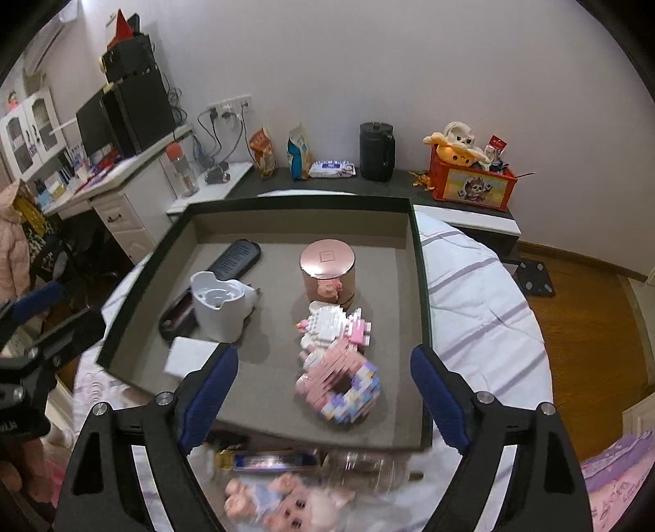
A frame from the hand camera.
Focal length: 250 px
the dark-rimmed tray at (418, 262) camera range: 20.1 centimetres
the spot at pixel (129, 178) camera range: 71.4 centimetres
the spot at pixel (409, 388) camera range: 17.8 centimetres
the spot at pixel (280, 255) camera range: 28.6 centimetres
